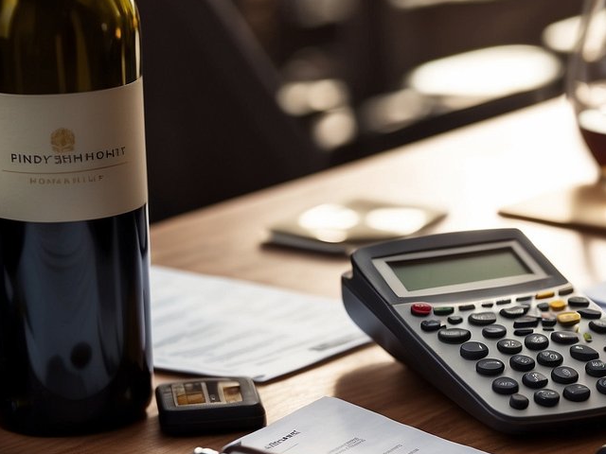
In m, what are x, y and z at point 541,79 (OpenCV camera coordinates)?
(0.64, -0.40, 3.67)

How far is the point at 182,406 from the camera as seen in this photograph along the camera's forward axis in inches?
33.0

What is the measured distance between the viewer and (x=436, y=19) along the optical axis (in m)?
4.86

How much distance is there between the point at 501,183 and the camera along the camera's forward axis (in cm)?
141

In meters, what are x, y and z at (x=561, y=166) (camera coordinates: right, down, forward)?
(0.28, -0.06, 1.46)

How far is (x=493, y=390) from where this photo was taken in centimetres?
82

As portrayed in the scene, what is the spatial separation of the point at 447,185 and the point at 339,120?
2.59 m

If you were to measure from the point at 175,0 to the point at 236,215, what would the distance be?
76cm

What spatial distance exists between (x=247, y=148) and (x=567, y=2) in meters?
3.51

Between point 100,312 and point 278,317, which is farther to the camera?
point 278,317

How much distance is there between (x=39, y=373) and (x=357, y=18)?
3.50 m

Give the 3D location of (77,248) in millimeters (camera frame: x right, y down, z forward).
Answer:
(-130, 12, 798)

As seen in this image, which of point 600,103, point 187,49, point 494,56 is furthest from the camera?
point 494,56

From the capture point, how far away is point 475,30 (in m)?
4.98

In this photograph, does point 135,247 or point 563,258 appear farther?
point 563,258

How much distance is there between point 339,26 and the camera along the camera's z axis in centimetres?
464

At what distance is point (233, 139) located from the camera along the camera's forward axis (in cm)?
206

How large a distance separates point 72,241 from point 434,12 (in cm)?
415

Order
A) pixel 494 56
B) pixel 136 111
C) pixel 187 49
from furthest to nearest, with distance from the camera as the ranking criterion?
pixel 494 56
pixel 187 49
pixel 136 111

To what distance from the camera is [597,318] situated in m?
0.89

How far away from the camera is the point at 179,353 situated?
0.97 m

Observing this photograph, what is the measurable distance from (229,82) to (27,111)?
1.28 m

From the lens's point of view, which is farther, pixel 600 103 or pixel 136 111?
pixel 600 103
